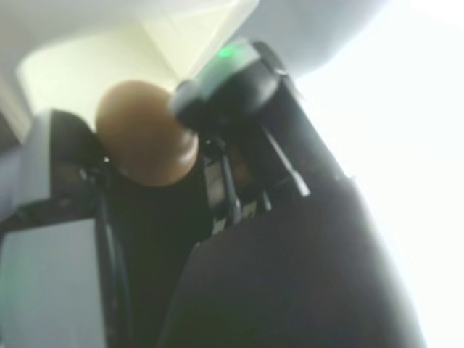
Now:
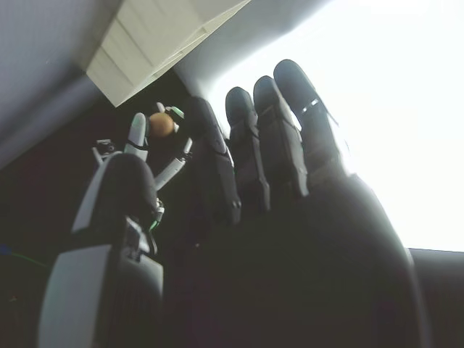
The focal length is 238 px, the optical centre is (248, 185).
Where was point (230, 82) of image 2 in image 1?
hidden
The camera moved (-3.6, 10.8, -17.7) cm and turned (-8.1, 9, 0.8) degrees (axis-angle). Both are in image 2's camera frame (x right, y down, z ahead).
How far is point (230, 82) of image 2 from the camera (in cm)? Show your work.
Same point in image 1: hidden, so can't triangulate
Depth ≈ 59.0 cm
